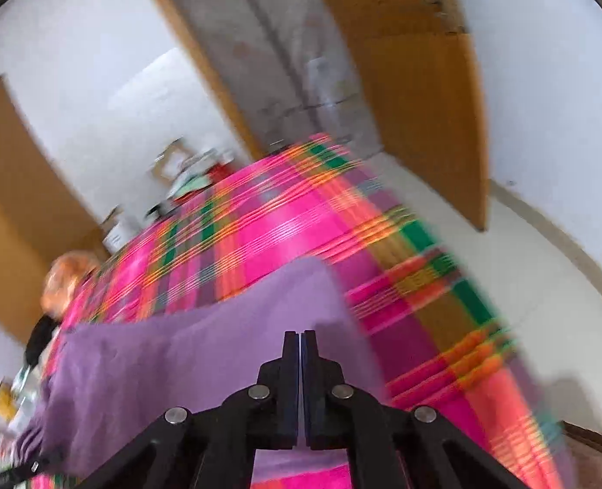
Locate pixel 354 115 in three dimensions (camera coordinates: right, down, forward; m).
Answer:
(0.350, -0.863, 1.603)

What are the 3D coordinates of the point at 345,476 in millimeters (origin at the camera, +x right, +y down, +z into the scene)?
(25, 124, 101)

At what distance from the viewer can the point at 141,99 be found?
0.992 meters

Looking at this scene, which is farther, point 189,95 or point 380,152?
point 380,152

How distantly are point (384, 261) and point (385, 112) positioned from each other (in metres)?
1.463

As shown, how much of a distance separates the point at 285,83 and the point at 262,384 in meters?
1.658

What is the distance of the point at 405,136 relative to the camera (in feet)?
4.232

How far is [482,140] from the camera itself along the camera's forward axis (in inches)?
27.53

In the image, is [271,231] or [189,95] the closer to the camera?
[271,231]

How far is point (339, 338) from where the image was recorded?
14.7cm

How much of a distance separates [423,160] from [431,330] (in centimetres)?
130.3

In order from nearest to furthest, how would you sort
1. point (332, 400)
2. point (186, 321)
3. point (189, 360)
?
point (332, 400) < point (189, 360) < point (186, 321)

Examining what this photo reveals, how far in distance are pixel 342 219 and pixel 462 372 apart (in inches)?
7.07

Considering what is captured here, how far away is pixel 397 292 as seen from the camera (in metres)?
0.177

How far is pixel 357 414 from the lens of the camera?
2.46 inches

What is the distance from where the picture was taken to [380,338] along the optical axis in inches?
6.21

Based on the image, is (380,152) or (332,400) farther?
(380,152)

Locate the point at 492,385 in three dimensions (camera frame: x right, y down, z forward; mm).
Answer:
(108, 75, 103)

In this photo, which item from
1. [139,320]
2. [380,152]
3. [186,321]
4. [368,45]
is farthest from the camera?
[380,152]

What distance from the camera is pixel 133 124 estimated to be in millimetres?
1047

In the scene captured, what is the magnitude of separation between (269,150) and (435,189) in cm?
98.7

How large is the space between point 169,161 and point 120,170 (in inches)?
13.98

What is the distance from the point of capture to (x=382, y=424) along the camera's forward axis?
58 millimetres
